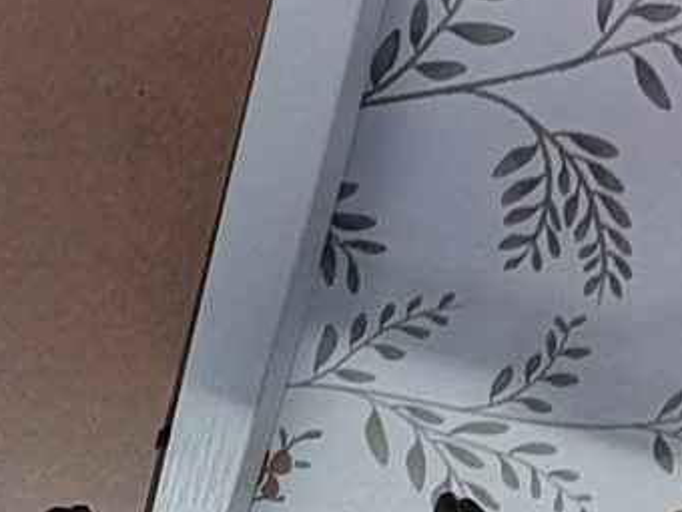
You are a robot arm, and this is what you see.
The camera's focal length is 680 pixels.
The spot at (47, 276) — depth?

0.130 m

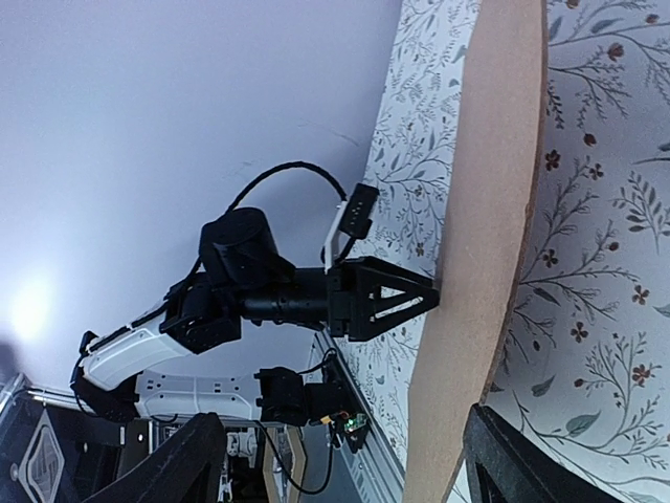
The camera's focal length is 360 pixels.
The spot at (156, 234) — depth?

0.612 m

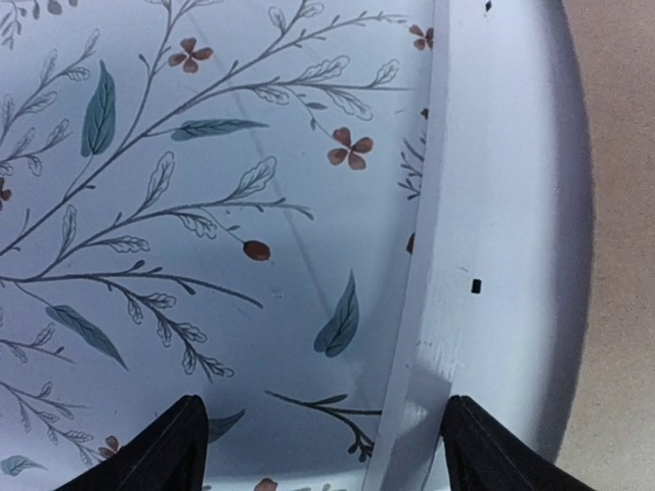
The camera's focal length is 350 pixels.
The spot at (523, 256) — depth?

0.109 m

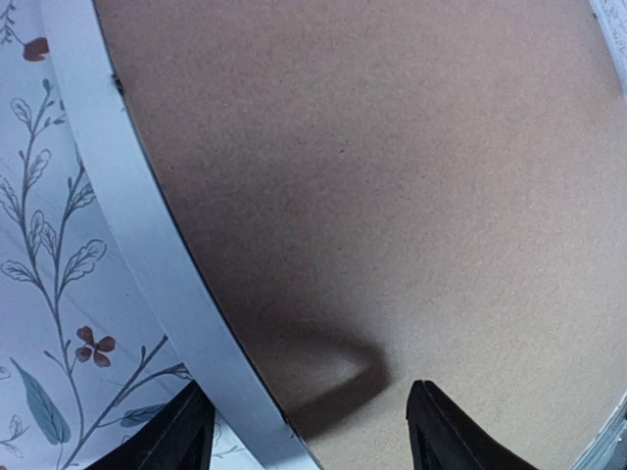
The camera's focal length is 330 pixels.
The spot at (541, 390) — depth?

0.139 m

